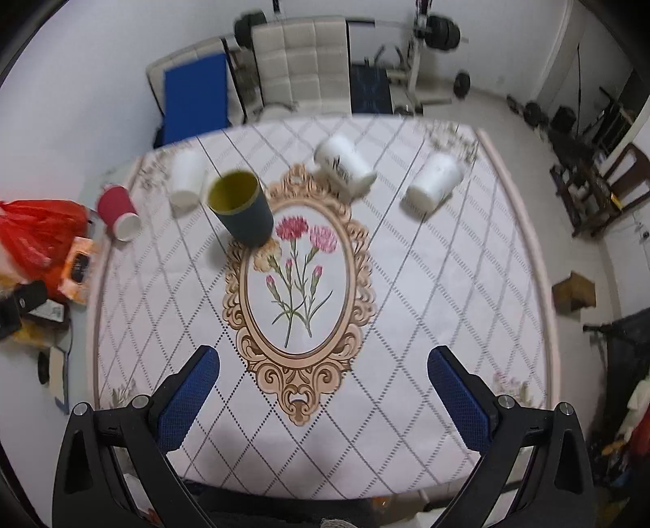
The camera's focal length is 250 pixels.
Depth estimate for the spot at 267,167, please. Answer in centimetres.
43.6cm.
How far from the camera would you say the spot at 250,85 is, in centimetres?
158.1cm.
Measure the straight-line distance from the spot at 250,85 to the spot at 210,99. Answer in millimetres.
1208mm.
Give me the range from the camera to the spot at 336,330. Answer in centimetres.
33.3cm.
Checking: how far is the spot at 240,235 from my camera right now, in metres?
0.339m.
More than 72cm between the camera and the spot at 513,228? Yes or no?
No.
